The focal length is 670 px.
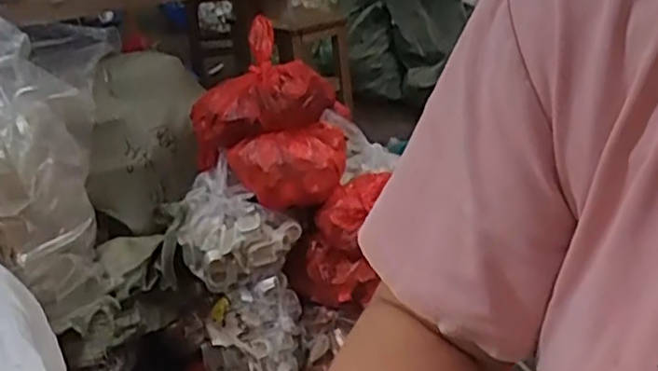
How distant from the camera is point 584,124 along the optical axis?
0.245 meters

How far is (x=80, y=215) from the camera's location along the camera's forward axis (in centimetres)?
114.3

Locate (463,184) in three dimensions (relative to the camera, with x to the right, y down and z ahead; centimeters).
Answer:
(5.9, -0.1, 29.3)

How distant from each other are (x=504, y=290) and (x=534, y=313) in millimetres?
17

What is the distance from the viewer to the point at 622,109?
23.2 centimetres

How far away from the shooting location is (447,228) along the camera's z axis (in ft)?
1.001

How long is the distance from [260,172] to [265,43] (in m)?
0.306

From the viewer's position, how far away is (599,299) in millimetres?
246

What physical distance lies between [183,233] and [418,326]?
1002mm

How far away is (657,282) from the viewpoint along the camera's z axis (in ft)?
0.735

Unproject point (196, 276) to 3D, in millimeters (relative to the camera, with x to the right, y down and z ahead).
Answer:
(-256, 175, 1299)

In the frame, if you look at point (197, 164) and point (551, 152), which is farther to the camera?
point (197, 164)

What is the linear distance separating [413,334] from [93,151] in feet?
3.561

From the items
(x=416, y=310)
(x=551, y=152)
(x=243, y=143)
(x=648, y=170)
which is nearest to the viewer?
(x=648, y=170)

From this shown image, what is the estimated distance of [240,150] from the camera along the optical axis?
1.273 m

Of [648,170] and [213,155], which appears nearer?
[648,170]

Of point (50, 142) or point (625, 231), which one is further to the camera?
point (50, 142)

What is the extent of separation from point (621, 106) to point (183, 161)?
4.116ft

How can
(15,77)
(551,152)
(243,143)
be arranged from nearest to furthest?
(551,152) < (15,77) < (243,143)

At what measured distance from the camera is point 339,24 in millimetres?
2305

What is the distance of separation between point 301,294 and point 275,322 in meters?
0.080

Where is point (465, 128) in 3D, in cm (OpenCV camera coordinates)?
(5.9, -2.5, 29.0)

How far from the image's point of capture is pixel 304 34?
86.48 inches
